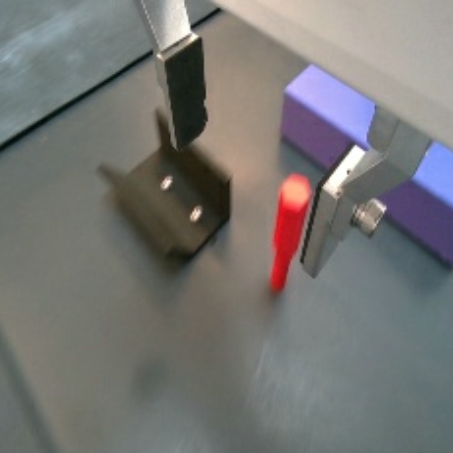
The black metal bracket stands 4.2 cm high.
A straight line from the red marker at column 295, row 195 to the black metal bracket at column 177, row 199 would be 16.4 cm long.
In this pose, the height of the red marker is 10.0 cm.
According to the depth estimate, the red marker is 22.5 cm from the camera.
